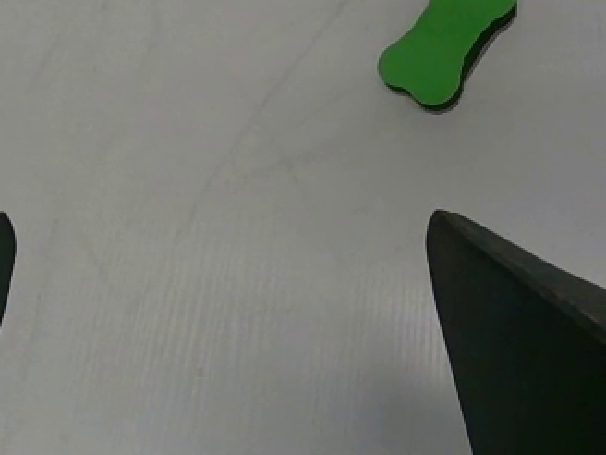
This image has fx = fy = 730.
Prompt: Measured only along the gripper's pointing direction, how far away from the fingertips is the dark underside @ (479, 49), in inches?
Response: 6.8 in

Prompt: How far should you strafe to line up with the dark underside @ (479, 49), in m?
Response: 0.126 m right

